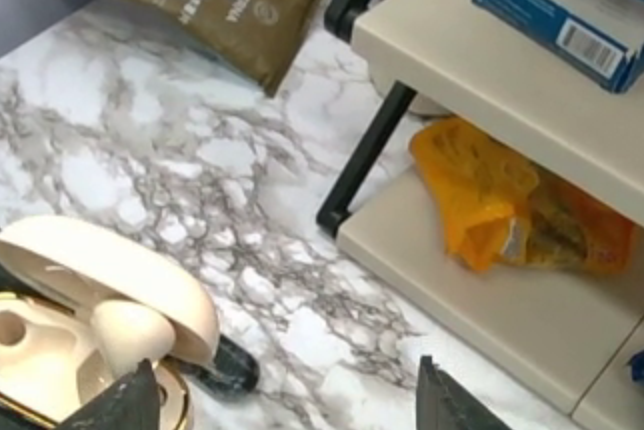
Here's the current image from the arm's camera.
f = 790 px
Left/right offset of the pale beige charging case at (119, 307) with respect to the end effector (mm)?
left by 33

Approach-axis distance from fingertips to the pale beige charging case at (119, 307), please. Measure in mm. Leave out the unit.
15

